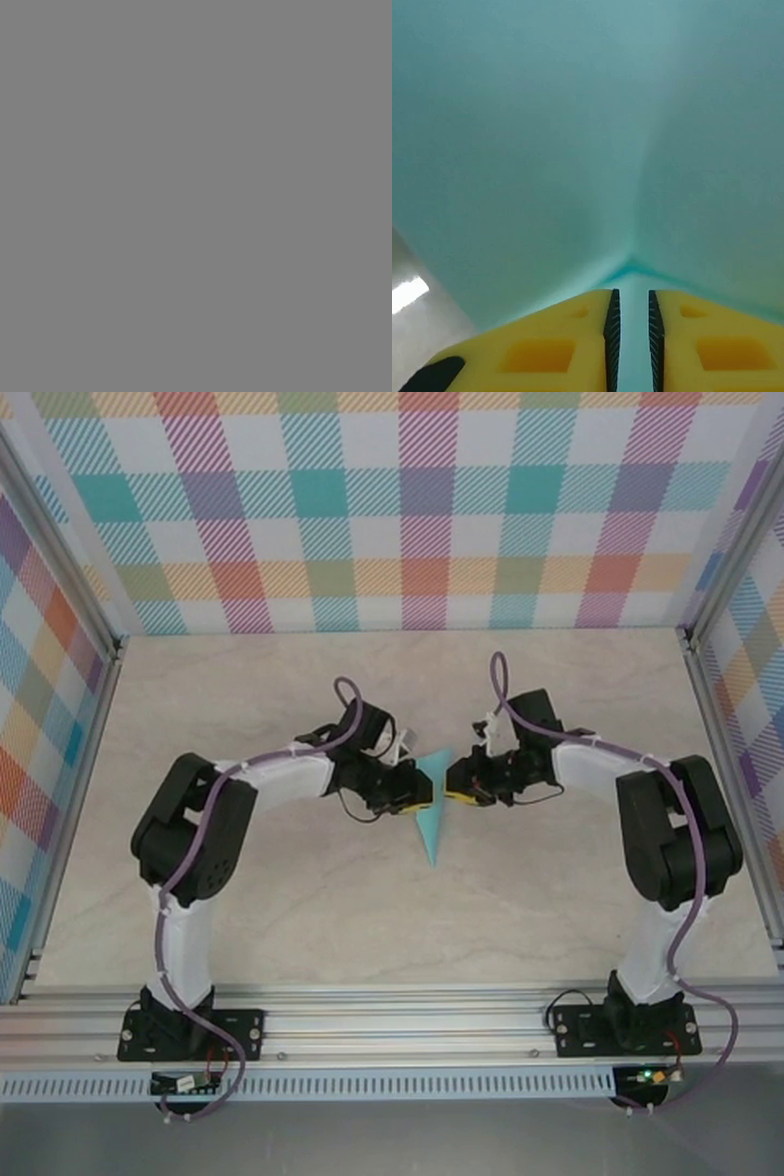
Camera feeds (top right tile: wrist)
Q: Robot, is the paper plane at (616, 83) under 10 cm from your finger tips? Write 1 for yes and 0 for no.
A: 1
